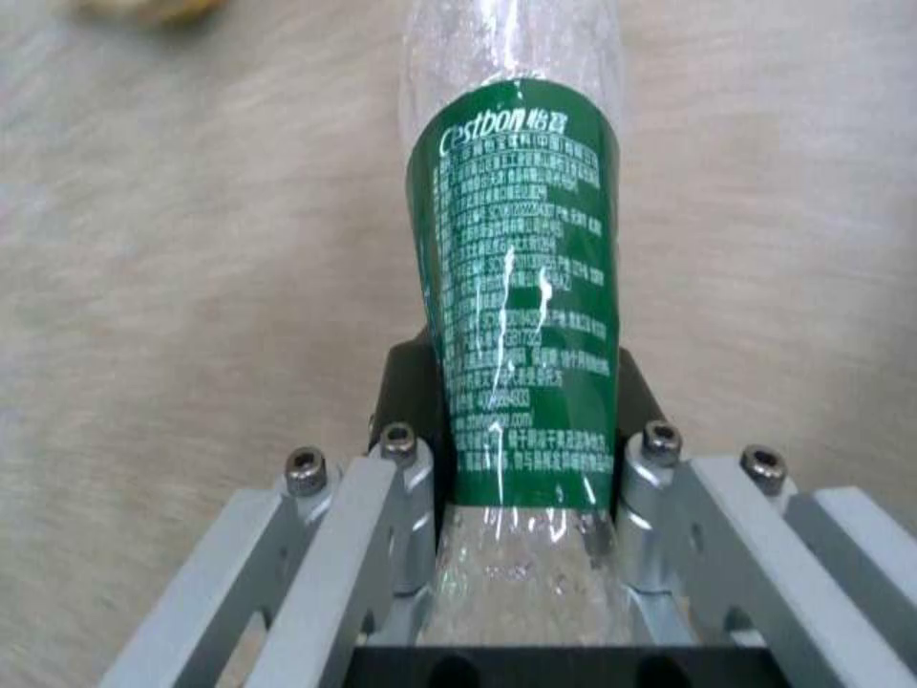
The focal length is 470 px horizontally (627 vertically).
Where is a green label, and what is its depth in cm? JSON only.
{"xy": [514, 168], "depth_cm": 9.8}
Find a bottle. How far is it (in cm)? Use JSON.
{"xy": [533, 127], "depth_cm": 9.9}
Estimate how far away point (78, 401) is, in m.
0.211
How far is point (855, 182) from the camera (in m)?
0.303
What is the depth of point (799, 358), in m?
0.273
